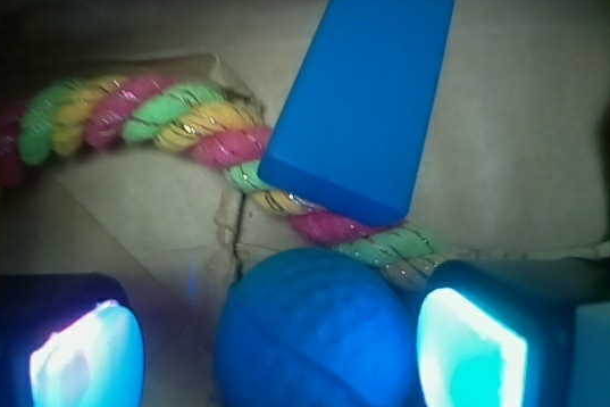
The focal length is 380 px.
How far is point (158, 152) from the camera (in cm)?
10.5
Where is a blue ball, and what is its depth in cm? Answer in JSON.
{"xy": [316, 338], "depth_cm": 6.1}
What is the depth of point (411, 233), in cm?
8.4
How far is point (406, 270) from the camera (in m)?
0.083
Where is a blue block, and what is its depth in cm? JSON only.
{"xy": [349, 138], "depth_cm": 7.3}
